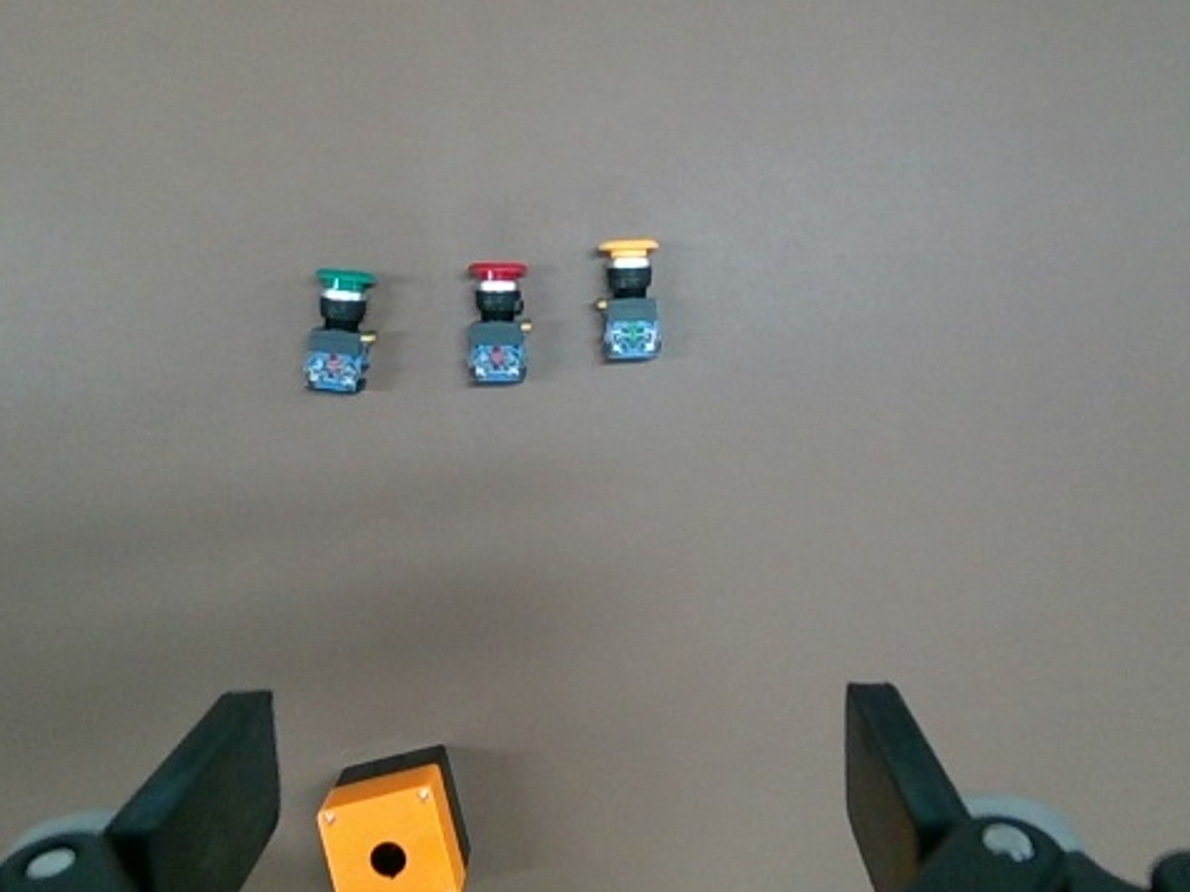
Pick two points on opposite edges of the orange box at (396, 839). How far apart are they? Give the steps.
Real size ≈ 8.2 cm
Opposite edges: (326, 857), (462, 823)
Size in the image = √((462 - 326)² + (857 - 823)²) = 140 px
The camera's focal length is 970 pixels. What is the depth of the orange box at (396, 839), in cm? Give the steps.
Distance = focal length · real size / size in the image = 970 · 8.2 / 140 = 56.8 cm
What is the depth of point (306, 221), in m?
0.641
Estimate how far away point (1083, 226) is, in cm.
65.8
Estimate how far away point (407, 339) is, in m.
0.644
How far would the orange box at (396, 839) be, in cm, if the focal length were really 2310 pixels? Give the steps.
Distance = focal length · real size / size in the image = 2310 · 8.2 / 140 = 135.3 cm
